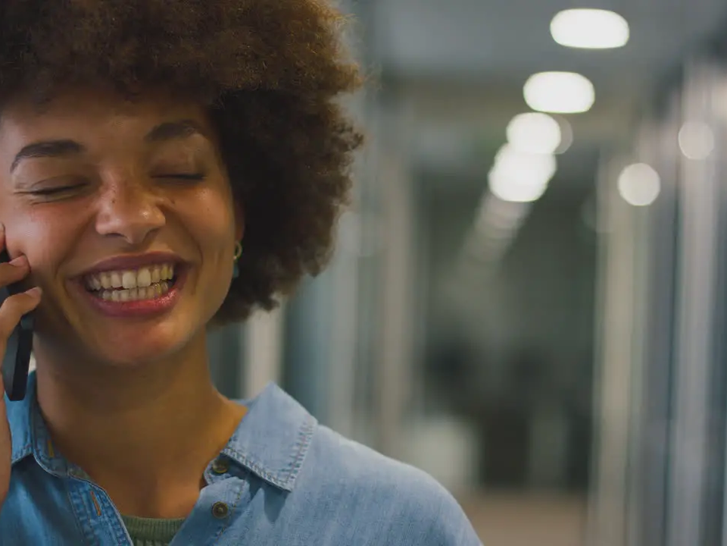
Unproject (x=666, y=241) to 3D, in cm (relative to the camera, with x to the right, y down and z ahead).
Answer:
(167, -17, 561)

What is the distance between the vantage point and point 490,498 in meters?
9.98

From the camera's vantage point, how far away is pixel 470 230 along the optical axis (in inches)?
517

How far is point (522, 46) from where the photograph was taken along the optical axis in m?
5.10

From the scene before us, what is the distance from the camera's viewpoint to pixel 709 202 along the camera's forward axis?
14.7 feet

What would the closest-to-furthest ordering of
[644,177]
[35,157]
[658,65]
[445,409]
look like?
[35,157], [658,65], [644,177], [445,409]

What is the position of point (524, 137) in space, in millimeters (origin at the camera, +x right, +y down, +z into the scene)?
(1129, -948, 7102)

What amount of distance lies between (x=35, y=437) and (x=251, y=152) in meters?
0.47

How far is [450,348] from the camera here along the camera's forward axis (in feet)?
41.8

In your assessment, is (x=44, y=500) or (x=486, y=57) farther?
(x=486, y=57)

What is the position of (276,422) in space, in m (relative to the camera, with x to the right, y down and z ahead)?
(-0.11, 0.20, 1.33)

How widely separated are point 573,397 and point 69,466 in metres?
11.1

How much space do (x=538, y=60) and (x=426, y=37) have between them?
2.04 feet

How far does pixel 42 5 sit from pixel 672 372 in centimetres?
462

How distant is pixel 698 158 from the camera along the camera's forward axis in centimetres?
472

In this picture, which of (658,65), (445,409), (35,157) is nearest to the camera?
(35,157)

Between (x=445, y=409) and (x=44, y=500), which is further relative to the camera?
(x=445, y=409)

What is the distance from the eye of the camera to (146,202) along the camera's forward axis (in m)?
1.12

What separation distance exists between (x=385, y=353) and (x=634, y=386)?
5.17 feet

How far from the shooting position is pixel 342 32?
148 centimetres

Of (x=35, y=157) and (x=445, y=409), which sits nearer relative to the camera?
(x=35, y=157)

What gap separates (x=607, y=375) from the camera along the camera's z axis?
7.08 metres

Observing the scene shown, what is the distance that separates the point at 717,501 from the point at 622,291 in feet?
10.2
